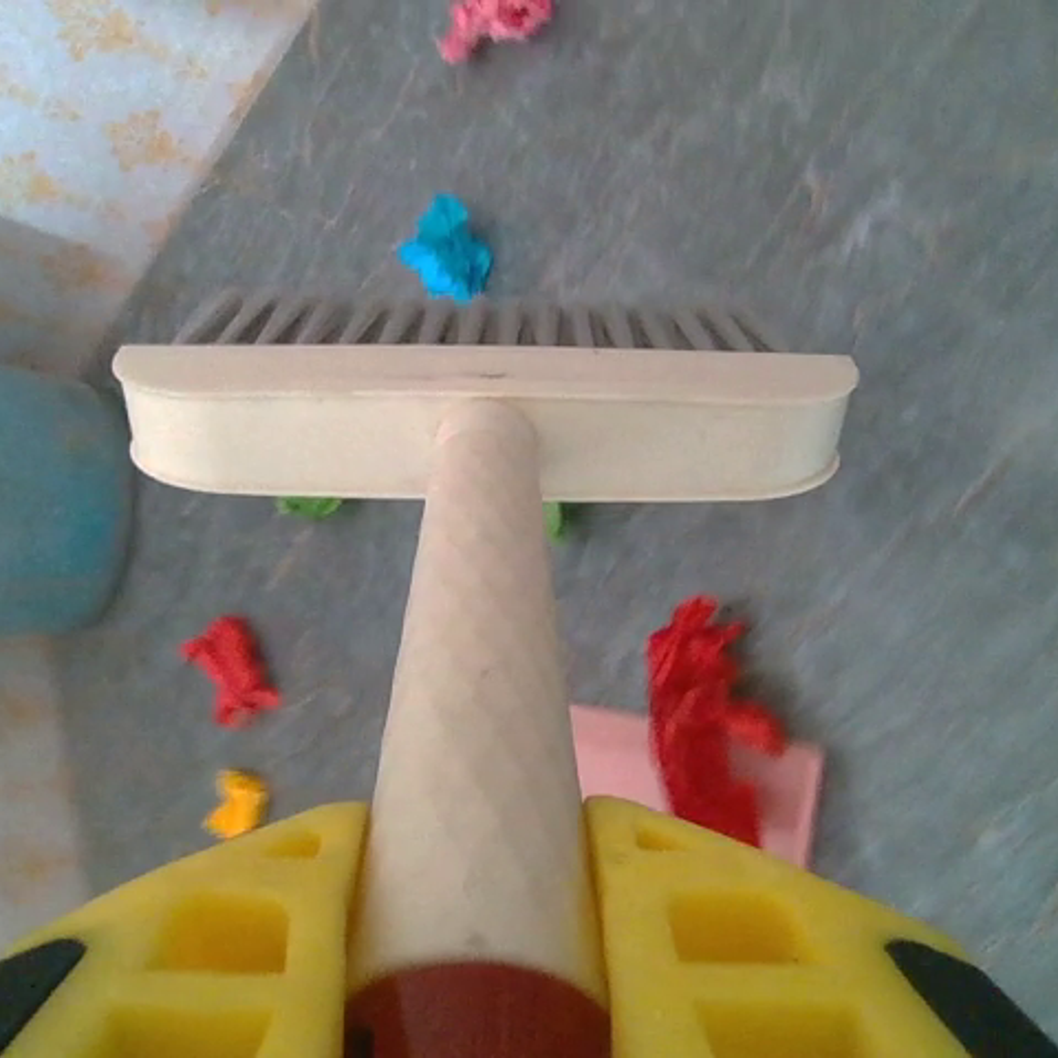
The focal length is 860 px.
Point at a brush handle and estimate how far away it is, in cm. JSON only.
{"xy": [474, 858], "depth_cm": 7.6}
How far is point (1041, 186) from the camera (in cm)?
25.8
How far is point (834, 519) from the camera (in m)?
0.296
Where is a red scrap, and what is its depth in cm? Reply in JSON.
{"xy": [223, 651], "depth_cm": 52.9}
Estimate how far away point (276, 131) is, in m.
0.568
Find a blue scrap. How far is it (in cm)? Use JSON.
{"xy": [450, 258], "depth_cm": 40.4}
